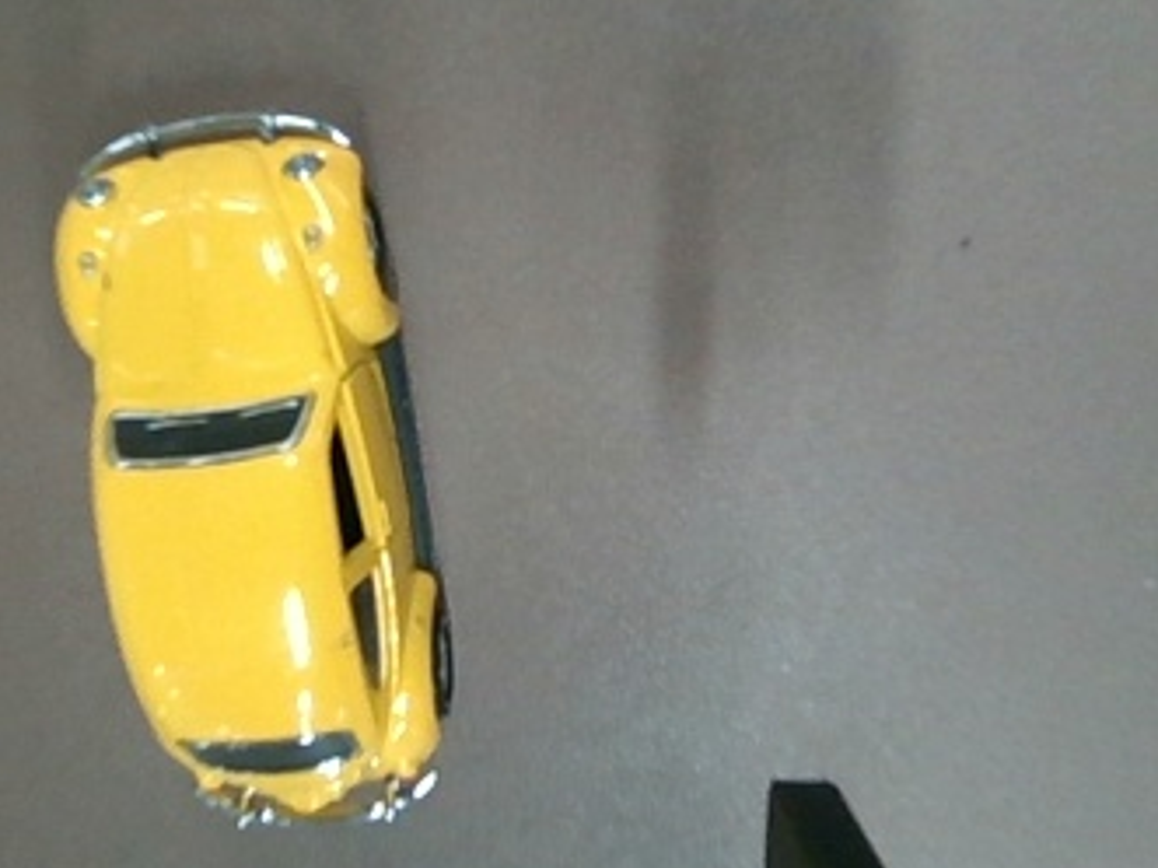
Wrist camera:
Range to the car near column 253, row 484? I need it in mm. The car near column 253, row 484 sits about 186 mm away.
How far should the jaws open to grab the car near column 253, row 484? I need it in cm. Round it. Approximately 5 cm.
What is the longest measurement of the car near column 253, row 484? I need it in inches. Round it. About 4 in.
